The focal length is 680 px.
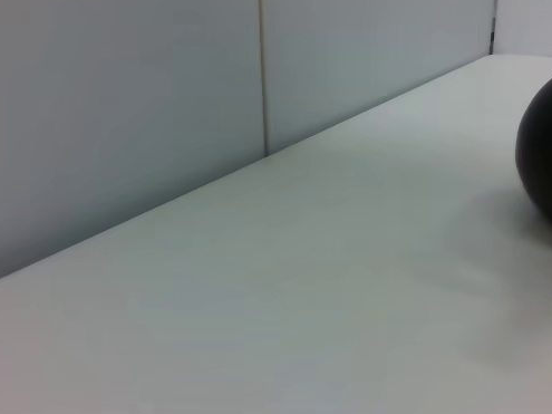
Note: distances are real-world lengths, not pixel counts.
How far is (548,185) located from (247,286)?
6.62 inches

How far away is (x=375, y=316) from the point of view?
32.5 cm

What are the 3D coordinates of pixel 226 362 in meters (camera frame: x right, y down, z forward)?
(-0.022, 0.068, 0.297)

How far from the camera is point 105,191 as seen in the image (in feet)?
1.412

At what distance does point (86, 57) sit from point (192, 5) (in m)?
0.089

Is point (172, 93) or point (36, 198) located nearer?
point (36, 198)

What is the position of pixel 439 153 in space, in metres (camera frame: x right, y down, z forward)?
(0.124, -0.040, 0.526)

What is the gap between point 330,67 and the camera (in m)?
0.583

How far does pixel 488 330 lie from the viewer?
31.1cm

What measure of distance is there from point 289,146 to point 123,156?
172 millimetres

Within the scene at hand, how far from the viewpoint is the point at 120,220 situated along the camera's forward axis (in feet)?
1.465

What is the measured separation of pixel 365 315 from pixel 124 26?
0.227 metres

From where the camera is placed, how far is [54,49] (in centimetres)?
38.0

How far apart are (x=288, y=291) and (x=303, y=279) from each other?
1.5 cm

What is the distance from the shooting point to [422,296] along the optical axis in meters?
0.340

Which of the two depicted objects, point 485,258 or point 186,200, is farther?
point 186,200

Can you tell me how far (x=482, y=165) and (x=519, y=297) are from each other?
0.179m

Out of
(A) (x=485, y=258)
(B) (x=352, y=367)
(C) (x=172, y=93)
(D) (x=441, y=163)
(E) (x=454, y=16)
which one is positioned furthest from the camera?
(E) (x=454, y=16)

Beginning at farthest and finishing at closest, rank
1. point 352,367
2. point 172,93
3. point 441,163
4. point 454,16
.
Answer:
point 454,16, point 441,163, point 172,93, point 352,367

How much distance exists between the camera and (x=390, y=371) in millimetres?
287

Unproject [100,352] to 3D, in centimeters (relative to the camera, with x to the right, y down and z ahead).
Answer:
(-8.0, 6.7, 30.8)

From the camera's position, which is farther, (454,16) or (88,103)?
(454,16)

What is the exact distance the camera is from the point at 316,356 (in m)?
0.298
